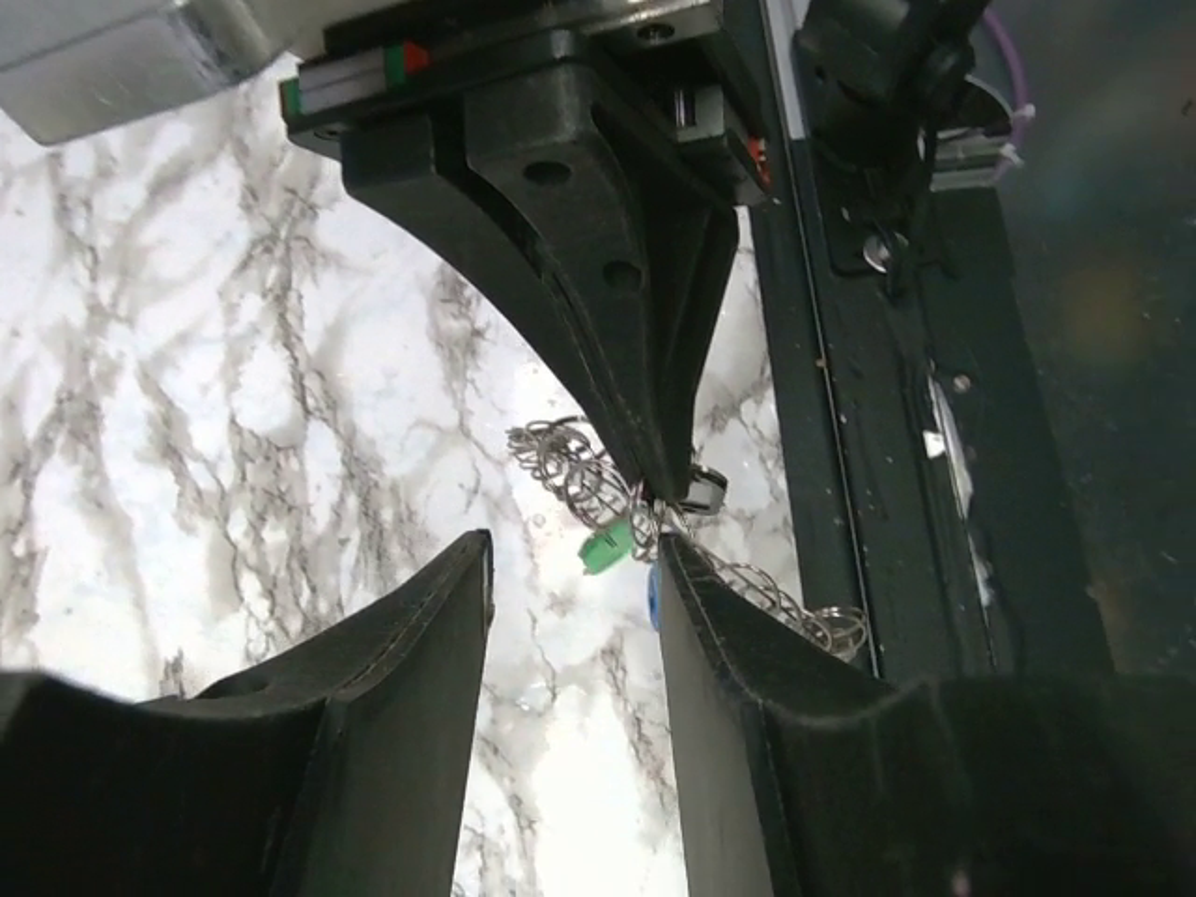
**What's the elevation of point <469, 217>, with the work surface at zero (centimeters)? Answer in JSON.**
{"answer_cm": 31.9}

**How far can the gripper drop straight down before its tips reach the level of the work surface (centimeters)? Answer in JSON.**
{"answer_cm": 28.9}

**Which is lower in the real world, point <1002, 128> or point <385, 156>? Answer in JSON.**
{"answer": "point <1002, 128>"}

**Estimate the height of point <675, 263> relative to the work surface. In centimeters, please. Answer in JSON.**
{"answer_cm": 27.4}

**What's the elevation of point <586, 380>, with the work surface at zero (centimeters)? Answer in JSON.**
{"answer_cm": 27.2}

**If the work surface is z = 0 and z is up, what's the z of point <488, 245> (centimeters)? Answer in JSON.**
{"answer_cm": 31.0}

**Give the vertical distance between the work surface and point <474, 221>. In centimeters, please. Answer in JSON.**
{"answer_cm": 31.8}

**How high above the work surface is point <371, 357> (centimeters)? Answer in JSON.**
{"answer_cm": 0.0}

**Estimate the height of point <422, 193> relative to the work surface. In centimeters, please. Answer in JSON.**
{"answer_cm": 32.7}

